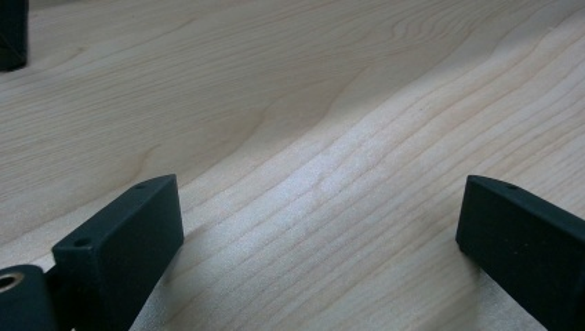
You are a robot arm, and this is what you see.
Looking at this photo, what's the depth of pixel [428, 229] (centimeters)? about 12.9 cm
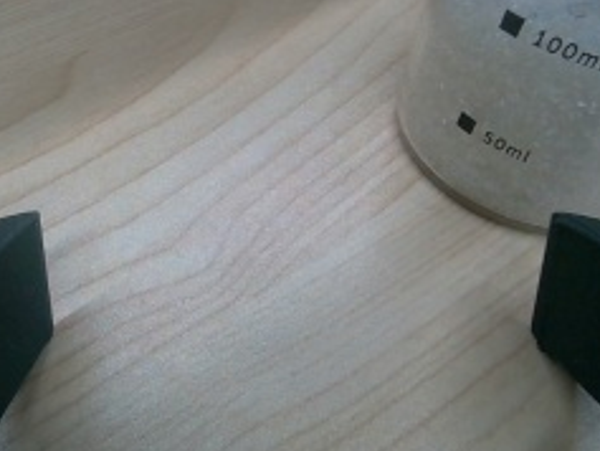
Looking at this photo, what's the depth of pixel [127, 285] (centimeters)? about 12.8 cm
